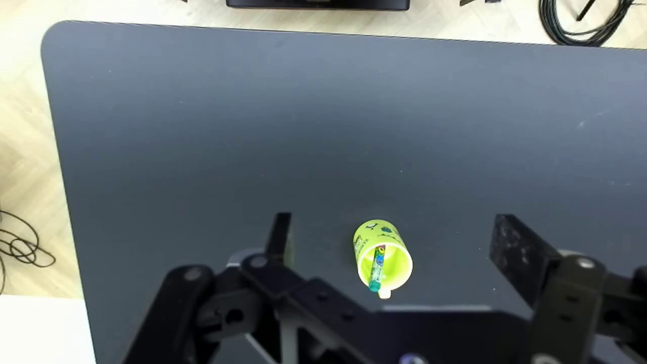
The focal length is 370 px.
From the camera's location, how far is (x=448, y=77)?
0.59 meters

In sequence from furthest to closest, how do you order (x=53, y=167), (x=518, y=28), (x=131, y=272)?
1. (x=53, y=167)
2. (x=518, y=28)
3. (x=131, y=272)

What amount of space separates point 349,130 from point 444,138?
0.526 feet

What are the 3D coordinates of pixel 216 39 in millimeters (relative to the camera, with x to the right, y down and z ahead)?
(-168, -222, 570)

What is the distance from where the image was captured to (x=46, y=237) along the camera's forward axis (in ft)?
4.95

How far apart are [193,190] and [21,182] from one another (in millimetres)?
1229

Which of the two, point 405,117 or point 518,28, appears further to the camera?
point 518,28

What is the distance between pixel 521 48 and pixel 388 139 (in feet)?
0.82

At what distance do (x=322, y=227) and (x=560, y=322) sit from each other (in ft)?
1.94

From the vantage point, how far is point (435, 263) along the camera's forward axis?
697mm

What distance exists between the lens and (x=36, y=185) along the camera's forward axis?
1.44 meters

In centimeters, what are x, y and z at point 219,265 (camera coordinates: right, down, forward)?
(-19.6, 15.1, 68.9)

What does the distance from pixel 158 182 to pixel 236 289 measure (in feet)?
1.92

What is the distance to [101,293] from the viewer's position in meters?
0.70

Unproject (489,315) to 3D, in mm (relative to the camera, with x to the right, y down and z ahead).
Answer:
(42, 34, 95)

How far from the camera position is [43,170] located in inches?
55.82

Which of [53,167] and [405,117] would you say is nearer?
[405,117]

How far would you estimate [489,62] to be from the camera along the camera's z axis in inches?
23.24

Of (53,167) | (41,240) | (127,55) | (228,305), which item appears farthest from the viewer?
(41,240)

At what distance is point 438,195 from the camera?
2.152 feet

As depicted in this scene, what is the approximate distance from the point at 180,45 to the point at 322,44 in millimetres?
218

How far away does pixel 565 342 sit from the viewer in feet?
0.24

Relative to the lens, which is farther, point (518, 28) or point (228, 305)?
point (518, 28)
